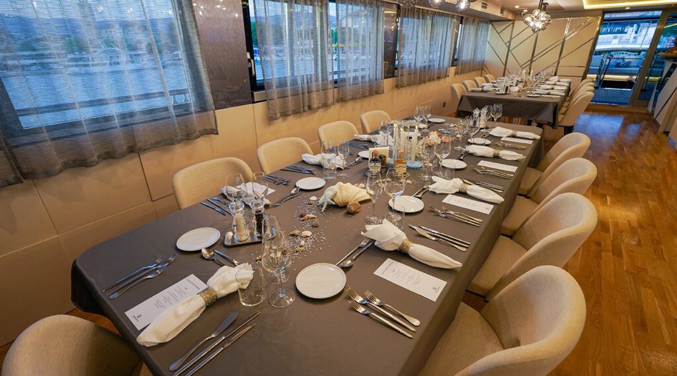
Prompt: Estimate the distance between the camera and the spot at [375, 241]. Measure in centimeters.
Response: Around 100 cm.

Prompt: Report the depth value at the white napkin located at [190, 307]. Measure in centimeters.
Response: Around 77 cm.

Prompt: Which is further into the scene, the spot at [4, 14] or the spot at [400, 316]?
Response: The spot at [4, 14].

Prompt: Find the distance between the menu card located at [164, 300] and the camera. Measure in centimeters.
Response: Around 83 cm.

